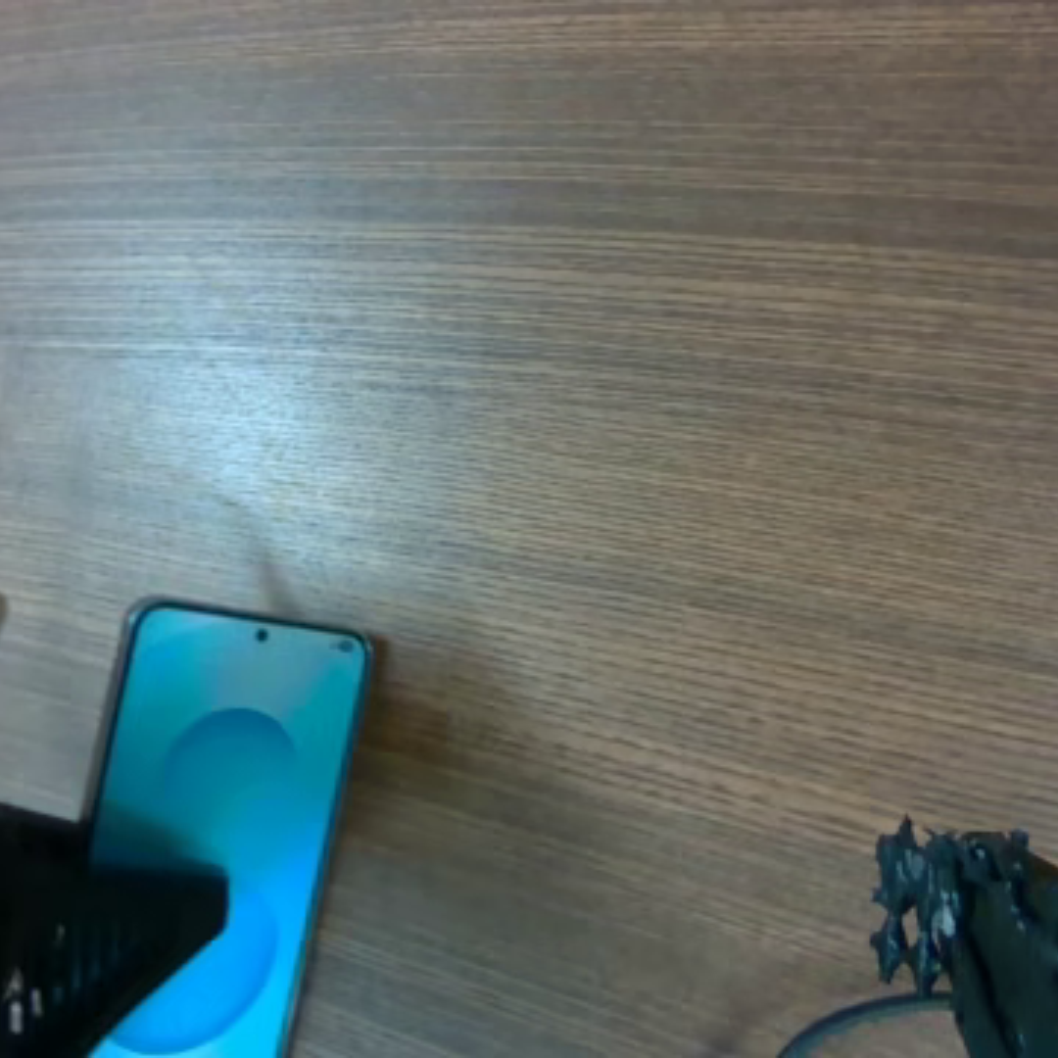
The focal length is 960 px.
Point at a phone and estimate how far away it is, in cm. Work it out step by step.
Location: (230, 733)
Edges: (90, 813), (325, 865)
Size in pixels = sqrt((325 - 90)^2 + (865 - 813)^2) = 241 px
Actual size ≈ 6.2 cm
Distance from the camera = focal length * actual size / size in pixels = 960 * 6.2 / 241 = 24.7 cm
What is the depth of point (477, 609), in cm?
27.1
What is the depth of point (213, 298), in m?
0.31
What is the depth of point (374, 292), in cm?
29.4
